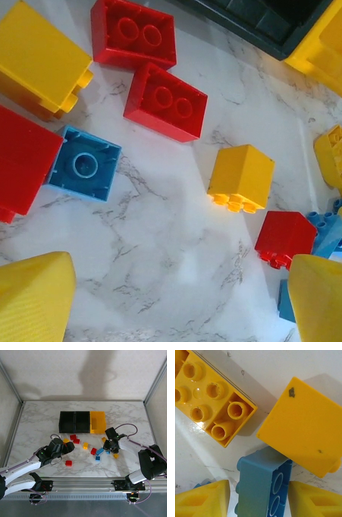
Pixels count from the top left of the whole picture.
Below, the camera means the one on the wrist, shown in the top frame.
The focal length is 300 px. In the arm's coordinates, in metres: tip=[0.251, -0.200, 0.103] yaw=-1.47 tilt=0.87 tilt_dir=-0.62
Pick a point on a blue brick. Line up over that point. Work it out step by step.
Blue brick: pixel (84, 164)
Where the gripper would land: (81, 239)
Offset right in the picture ≈ -0.006 m
Offset up in the picture ≈ 0.041 m
Picture right, in the arm's axes = (cos(yaw), sin(yaw)) = (cos(-1.47), sin(-1.47)) = (0.101, -0.995)
Picture up, in the arm's axes = (-sin(yaw), cos(yaw)) = (0.995, 0.101)
Move = offset right × picture right + offset up × picture up = -0.006 × (0.101, -0.995) + 0.041 × (0.995, 0.101) = (0.040, 0.010) m
New position = tip + move = (0.251, -0.200) + (0.040, 0.010) = (0.291, -0.190) m
Distance to move = √(0.040² + 0.010²) = 0.041 m
Already lined up (within 0.02 m)? 0.041 ≥ 0.02, so no
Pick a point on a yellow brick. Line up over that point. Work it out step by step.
Yellow brick: pixel (239, 176)
Where the gripper would land: (81, 239)
Offset right in the picture ≈ 0.098 m
Offset up in the picture ≈ 0.040 m
Picture right, in the arm's axes = (cos(yaw), sin(yaw)) = (cos(-1.47), sin(-1.47)) = (0.101, -0.995)
Picture up, in the arm's axes = (-sin(yaw), cos(yaw)) = (0.995, 0.101)
Move = offset right × picture right + offset up × picture up = 0.098 × (0.101, -0.995) + 0.040 × (0.995, 0.101) = (0.050, -0.093) m
New position = tip + move = (0.251, -0.200) + (0.050, -0.093) = (0.301, -0.293) m
Distance to move = √(0.050² + (-0.093)²) = 0.106 m
Already lined up (within 0.02 m)? 0.106 ≥ 0.02, so no
